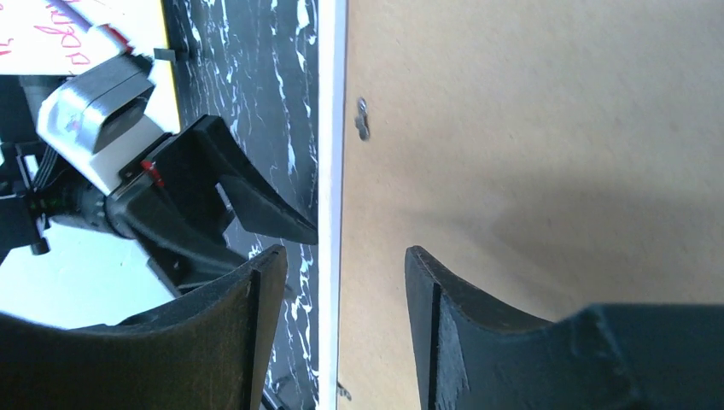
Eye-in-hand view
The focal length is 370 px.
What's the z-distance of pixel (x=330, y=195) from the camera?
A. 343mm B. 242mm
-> B
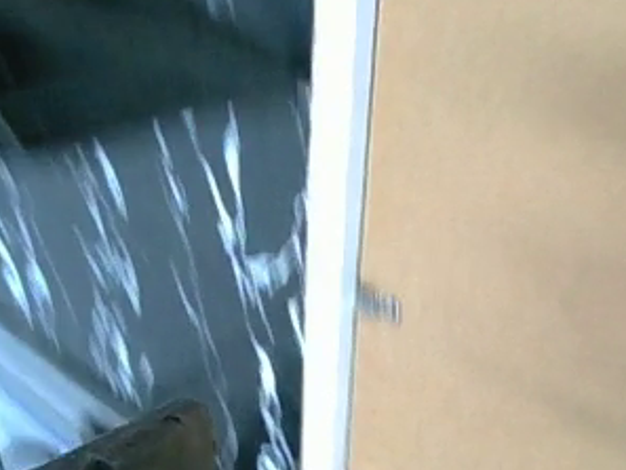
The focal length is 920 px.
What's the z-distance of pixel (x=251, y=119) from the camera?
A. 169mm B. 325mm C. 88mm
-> B
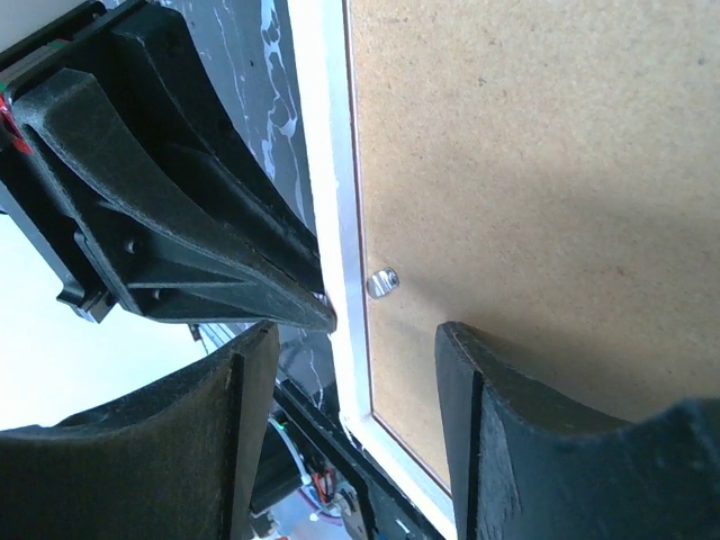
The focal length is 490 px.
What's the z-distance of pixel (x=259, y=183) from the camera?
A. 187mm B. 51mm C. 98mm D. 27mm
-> A
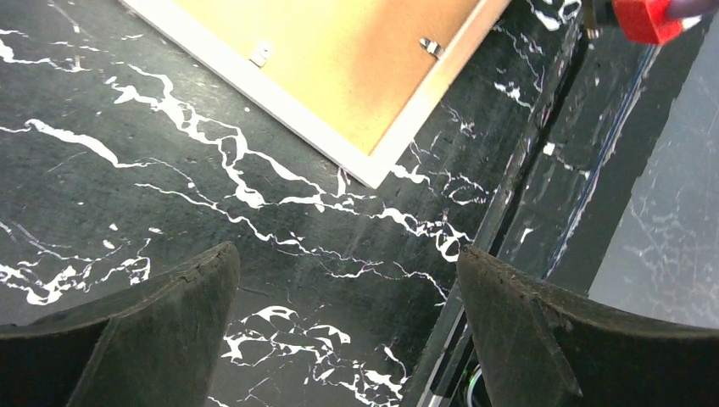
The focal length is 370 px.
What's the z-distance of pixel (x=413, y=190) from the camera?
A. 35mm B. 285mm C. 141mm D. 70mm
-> B
